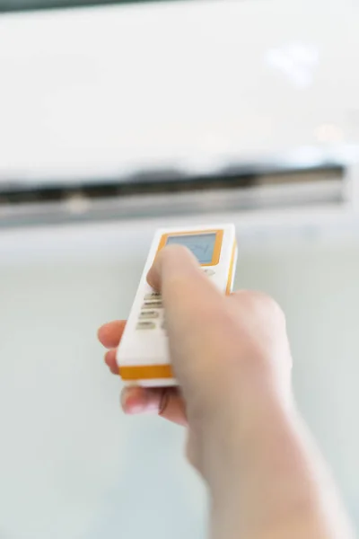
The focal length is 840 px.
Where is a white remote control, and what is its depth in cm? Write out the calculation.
Position in the image: (149, 304)
Edges: (126, 383), (214, 226)
Span in the image = √((214 − 126)² + (383 − 226)²) = 180 px
True span ≈ 11.2 cm
Distance from the camera = focal length × true span ÷ span in the image = 840 × 11.2 ÷ 180 = 52.3 cm
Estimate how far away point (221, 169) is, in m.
0.64
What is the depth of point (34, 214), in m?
0.69
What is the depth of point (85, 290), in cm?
72.3
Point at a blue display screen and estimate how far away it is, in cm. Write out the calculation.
Position in the image: (197, 245)
Edges: (169, 236), (214, 250)
Span in the image = √((214 − 169)² + (250 − 236)²) = 47 px
True span ≈ 3.3 cm
Distance from the camera = focal length × true span ÷ span in the image = 840 × 3.3 ÷ 47 = 59.0 cm
